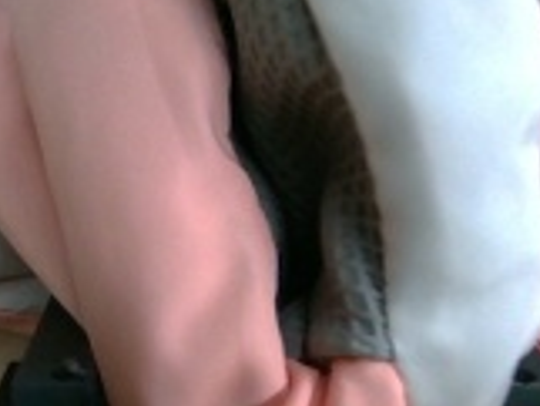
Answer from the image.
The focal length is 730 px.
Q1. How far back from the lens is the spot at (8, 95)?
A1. I'd say 3.0in.

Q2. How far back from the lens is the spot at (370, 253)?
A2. I'd say 2.7in.

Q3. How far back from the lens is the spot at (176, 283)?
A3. I'd say 2.6in.

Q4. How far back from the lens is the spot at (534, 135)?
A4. I'd say 2.8in.

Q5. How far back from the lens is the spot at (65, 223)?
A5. I'd say 2.8in.

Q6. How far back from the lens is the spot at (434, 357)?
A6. I'd say 2.7in.

